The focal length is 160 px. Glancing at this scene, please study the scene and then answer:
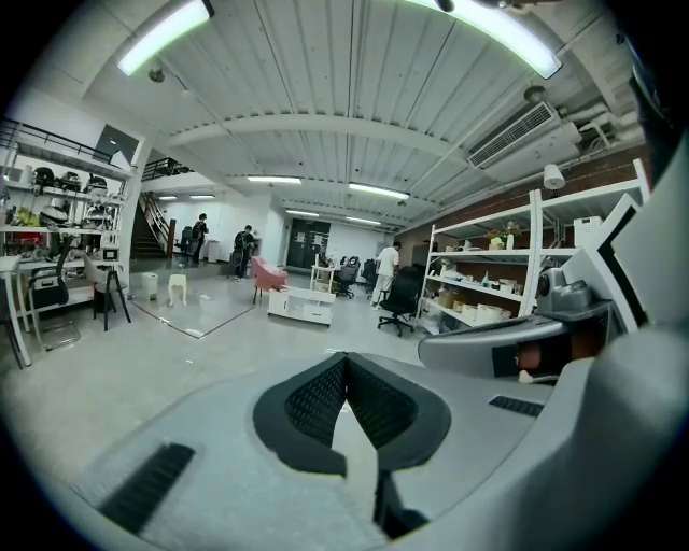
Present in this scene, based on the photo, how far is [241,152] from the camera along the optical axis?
251.4 cm

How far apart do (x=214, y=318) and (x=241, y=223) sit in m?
3.919

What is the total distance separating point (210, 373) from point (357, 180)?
4.093 m

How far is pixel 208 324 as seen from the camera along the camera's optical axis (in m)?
1.672

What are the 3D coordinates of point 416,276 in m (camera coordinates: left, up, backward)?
(-1.329, -0.066, -2.889)

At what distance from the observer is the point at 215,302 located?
7.729 feet

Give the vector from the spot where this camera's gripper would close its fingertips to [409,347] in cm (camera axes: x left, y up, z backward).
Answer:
(-93.3, -103.1, -204.1)

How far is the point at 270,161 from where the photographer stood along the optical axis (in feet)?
9.650

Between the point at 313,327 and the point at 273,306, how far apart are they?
2.282 ft

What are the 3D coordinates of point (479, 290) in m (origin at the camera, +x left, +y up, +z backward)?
(-1.583, -0.207, -1.589)

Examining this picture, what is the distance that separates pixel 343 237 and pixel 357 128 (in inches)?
149.74

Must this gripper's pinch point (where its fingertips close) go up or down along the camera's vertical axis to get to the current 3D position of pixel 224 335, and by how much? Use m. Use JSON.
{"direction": "down", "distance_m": 0.678}

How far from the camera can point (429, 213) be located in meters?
4.321

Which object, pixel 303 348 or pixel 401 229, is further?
pixel 401 229

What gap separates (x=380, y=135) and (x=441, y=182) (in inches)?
73.26

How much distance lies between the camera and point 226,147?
7.570 feet

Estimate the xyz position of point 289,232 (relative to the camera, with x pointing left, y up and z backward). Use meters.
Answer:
(2.011, 1.433, -5.630)

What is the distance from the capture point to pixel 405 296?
2.759 meters

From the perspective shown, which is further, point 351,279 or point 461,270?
point 351,279

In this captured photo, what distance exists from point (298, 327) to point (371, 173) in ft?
10.560

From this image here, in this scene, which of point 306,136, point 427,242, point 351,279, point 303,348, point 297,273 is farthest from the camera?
point 297,273

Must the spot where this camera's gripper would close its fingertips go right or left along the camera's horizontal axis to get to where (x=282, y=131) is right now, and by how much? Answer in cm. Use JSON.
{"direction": "left", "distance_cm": 98.4}

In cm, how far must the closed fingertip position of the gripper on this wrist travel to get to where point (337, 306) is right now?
362.9

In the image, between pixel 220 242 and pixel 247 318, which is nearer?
pixel 247 318

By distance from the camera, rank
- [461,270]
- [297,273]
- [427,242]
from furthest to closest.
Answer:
1. [297,273]
2. [427,242]
3. [461,270]

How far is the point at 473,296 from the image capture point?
2.270m

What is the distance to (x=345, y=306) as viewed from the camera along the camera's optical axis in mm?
3760
